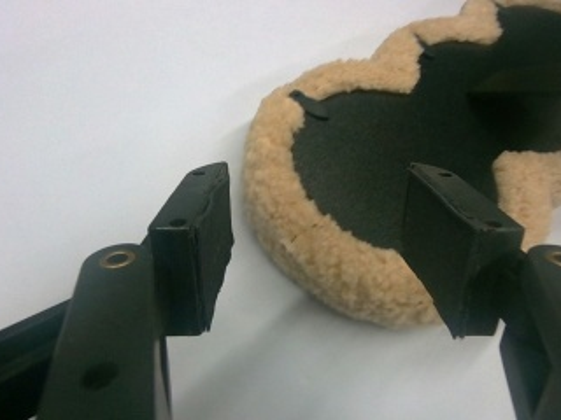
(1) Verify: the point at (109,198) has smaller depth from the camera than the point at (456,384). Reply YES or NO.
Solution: NO
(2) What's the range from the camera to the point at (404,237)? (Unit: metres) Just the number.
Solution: 0.105
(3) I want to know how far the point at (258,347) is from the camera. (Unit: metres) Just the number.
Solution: 0.137
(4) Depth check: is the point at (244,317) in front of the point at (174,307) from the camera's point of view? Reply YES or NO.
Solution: NO
